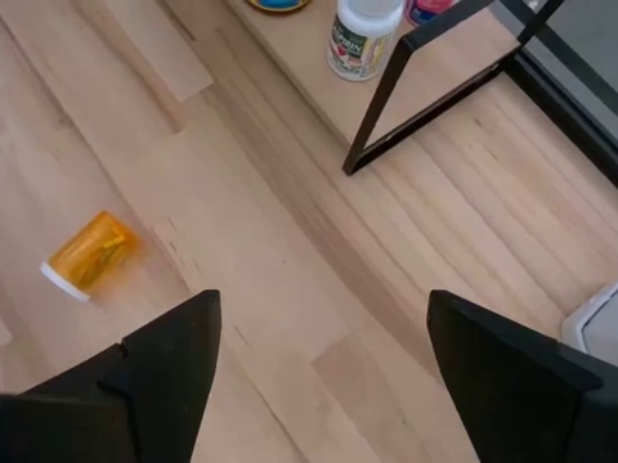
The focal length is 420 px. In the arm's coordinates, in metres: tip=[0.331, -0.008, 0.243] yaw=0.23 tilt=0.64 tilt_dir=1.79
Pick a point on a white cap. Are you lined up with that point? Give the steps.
White cap: pixel (49, 272)
Going straight down, the gripper lands at: (300, 340)
Offset right in the image ≈ -0.192 m
Offset up in the image ≈ 0.047 m
Image right, in the arm's axes = (cos(yaw), sin(yaw)) = (cos(0.23), sin(0.23)) = (0.974, 0.228)
Image up, in the arm's axes = (-sin(yaw), cos(yaw)) = (-0.228, 0.974)
Move = offset right × image right + offset up × image up = -0.192 × (0.974, 0.228) + 0.047 × (-0.228, 0.974) = (-0.198, 0.002) m
New position = tip + move = (0.331, -0.008) + (-0.198, 0.002) = (0.133, -0.006) m
Length of the move = √((-0.198)² + 0.002²) = 0.198 m
Lined up (within 0.02 m)? 0.198 ≥ 0.02, so no
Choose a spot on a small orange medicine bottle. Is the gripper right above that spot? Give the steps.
Small orange medicine bottle: pixel (101, 246)
Going straight down, the gripper lands at: (300, 340)
Offset right in the image ≈ -0.162 m
Offset up in the image ≈ 0.071 m
Image right, in the arm's axes = (cos(yaw), sin(yaw)) = (cos(0.23), sin(0.23)) = (0.974, 0.228)
Image up, in the arm's axes = (-sin(yaw), cos(yaw)) = (-0.228, 0.974)
Move = offset right × image right + offset up × image up = -0.162 × (0.974, 0.228) + 0.071 × (-0.228, 0.974) = (-0.174, 0.032) m
New position = tip + move = (0.331, -0.008) + (-0.174, 0.032) = (0.157, 0.024) m
Length of the move = √((-0.174)² + 0.032²) = 0.177 m
Lined up (within 0.02 m)? 0.177 ≥ 0.02, so no
